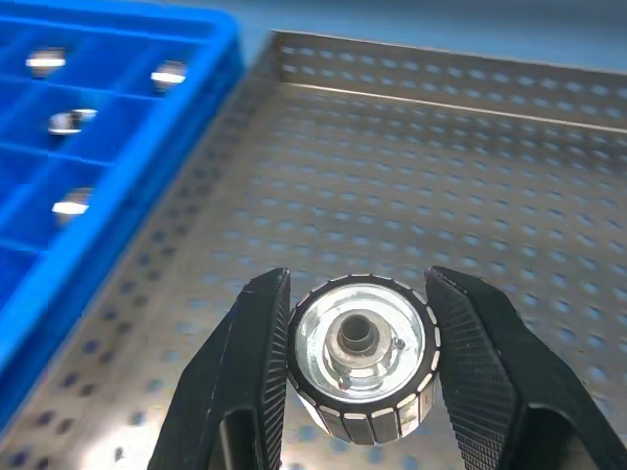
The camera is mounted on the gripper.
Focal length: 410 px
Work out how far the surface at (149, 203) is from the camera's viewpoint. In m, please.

around 0.241 m

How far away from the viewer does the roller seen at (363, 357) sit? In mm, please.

around 85 mm

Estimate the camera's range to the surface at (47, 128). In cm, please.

around 28.4 cm

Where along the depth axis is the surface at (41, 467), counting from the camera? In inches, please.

around 6.9 in

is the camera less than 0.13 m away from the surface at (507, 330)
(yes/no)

yes

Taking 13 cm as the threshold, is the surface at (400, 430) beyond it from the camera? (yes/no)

no

